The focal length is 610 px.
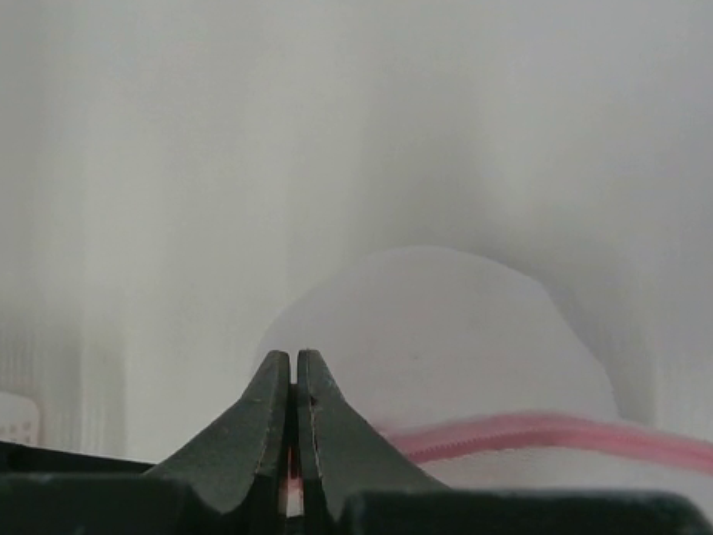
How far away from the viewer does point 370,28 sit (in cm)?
38.7

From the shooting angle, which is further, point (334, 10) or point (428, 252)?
point (334, 10)

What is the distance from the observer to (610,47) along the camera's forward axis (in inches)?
12.89

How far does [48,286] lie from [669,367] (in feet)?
1.467

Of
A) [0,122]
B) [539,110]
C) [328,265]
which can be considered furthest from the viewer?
[0,122]

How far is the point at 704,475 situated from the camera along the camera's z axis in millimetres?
286

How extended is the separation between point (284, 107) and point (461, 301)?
0.177 meters

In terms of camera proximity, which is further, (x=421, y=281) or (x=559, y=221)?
(x=421, y=281)

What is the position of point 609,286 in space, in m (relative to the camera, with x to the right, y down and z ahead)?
(0.126, 0.010, 0.312)

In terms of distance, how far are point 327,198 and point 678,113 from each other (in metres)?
0.195

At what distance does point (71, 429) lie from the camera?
0.453 metres

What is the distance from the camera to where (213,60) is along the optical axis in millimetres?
438

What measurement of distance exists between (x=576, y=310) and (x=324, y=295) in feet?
0.471

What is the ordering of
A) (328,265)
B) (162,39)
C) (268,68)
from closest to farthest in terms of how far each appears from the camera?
(328,265), (268,68), (162,39)

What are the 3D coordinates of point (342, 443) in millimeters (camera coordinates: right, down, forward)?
(-2, 26, 89)

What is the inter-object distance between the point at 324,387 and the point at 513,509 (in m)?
0.083

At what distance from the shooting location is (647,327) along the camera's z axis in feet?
0.995

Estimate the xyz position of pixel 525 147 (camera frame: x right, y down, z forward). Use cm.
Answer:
(9.2, -6.5, 33.8)

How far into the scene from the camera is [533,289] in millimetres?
327

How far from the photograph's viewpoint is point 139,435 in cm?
42.4

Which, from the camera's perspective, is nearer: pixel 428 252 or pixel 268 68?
pixel 428 252

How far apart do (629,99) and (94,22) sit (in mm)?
421

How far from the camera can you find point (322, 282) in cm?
37.7
